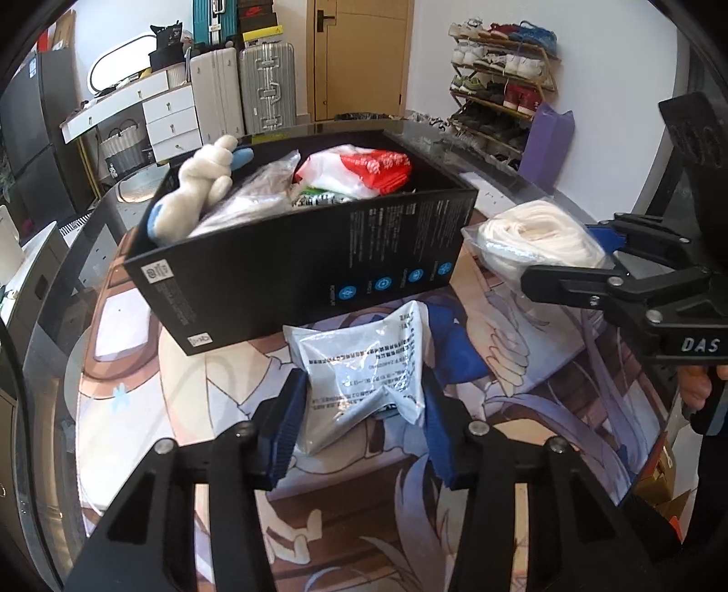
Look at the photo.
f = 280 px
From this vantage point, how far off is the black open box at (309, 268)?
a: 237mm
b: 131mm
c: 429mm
b
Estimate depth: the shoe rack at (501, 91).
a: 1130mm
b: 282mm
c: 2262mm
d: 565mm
a
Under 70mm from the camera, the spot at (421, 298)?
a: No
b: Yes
a
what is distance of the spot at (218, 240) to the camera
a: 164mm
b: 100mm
b
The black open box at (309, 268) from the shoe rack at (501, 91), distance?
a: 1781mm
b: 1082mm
a
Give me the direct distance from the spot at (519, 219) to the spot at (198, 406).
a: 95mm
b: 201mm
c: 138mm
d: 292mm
b
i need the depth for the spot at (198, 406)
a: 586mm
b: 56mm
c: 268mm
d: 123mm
d
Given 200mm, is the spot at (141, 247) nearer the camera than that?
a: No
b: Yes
b
